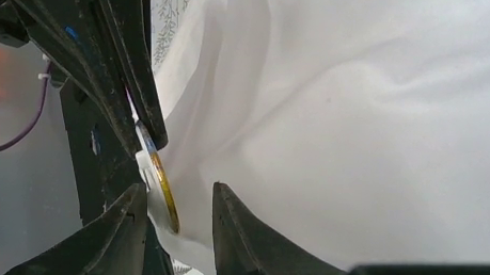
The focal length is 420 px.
How far is the white cloth garment located at 340,77 in front of your fingers, counting only the gripper's forward direction in mm?
Answer:
97 millimeters
For the next grasp on the white cloth garment located at 340,77, shift left or shift right?
Answer:
right
